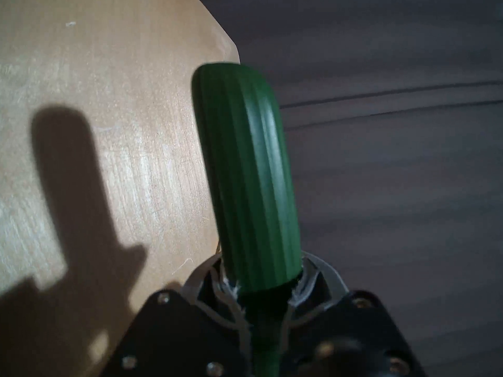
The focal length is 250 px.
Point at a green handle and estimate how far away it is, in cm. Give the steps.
Position in the image: (238, 118)
Endpoints: (227, 63), (271, 289)
Apparent span = √((271 − 227)² + (289 − 63)²) = 230 px
True span ≈ 7.9 cm
Distance = focal length × true span ÷ apparent span = 250 × 7.9 ÷ 230 = 8.6 cm
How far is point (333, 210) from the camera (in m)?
1.05
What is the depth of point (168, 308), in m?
0.07
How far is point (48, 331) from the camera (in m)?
0.07
